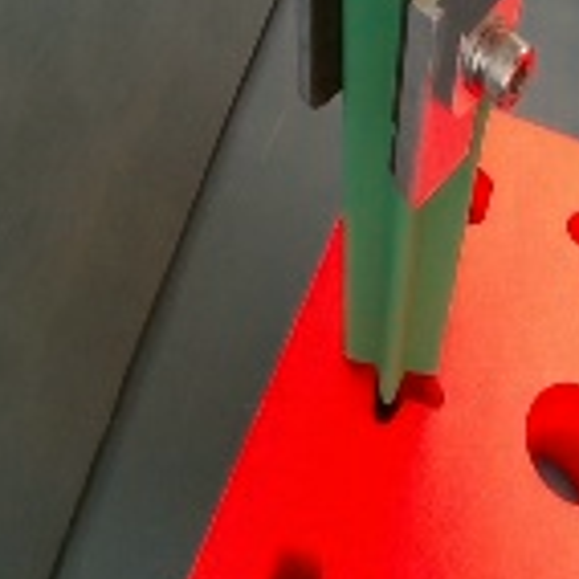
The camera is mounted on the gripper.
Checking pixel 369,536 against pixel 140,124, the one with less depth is pixel 369,536.
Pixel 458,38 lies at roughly 4.2 inches from the camera.
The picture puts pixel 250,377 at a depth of 11.7 inches.
